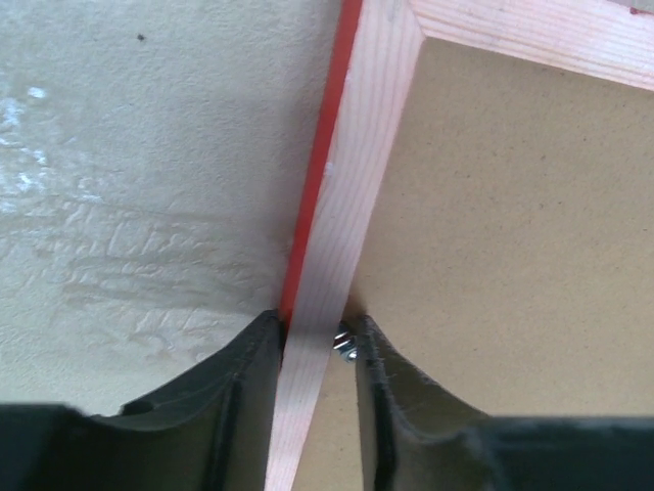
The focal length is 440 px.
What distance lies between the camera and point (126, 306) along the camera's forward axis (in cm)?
14.1

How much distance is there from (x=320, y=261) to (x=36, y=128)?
0.079 m

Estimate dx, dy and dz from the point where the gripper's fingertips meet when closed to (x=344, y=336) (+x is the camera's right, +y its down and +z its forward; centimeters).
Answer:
(0.9, 0.6, 0.7)

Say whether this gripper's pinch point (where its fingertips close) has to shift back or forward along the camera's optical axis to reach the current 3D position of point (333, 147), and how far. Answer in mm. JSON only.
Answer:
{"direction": "back", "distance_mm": 37}

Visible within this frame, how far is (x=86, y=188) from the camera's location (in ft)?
0.388

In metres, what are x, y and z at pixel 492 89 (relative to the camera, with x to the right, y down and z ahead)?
(0.044, -0.041, 0.115)

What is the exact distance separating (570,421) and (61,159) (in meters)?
0.123

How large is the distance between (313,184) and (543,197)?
7.4 cm

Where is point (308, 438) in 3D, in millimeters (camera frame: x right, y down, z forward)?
(-8, 83, 189)

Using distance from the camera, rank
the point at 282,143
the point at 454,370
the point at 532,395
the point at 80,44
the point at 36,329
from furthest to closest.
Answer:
the point at 532,395 → the point at 454,370 → the point at 36,329 → the point at 282,143 → the point at 80,44

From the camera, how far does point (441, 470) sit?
39mm

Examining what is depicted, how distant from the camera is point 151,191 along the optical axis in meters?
0.121

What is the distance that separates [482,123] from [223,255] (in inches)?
3.35

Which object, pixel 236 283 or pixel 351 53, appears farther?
pixel 236 283

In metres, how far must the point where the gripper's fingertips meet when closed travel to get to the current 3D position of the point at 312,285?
0.021

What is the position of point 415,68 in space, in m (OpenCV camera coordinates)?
(0.022, -0.044, 0.109)

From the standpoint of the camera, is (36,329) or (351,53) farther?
(36,329)

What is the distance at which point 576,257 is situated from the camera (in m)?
0.153

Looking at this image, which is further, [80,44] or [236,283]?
[236,283]

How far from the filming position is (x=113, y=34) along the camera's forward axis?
98 mm

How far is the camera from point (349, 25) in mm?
102

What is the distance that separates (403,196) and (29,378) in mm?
139

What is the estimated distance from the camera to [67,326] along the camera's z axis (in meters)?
0.142

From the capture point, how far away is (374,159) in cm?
11.6

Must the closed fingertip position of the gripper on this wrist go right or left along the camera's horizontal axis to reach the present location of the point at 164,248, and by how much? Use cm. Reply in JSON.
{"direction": "left", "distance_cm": 4.5}

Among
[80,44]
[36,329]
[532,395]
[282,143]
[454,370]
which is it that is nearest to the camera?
[80,44]

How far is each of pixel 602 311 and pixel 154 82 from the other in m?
0.179
